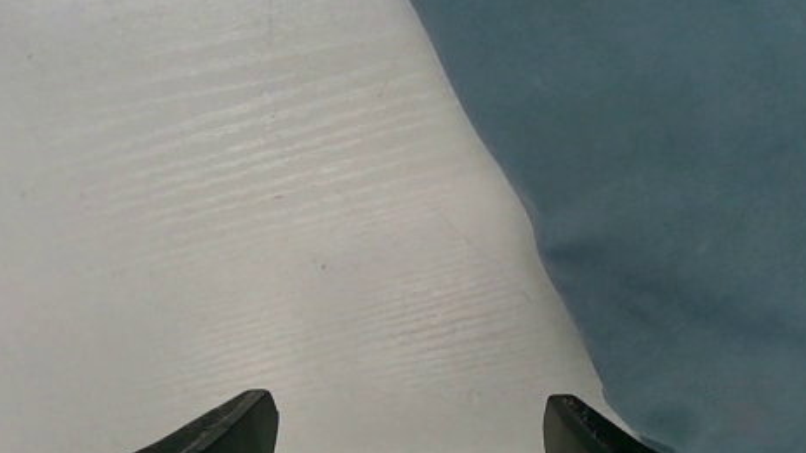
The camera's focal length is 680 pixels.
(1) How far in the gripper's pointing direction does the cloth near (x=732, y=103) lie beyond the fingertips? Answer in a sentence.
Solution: Moving straight along its axis, the tool tip reaches the level of the cloth near (x=732, y=103) after 9.7 centimetres.
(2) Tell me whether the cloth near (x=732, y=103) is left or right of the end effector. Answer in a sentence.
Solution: The side of the gripper that the cloth near (x=732, y=103) is on is the right.
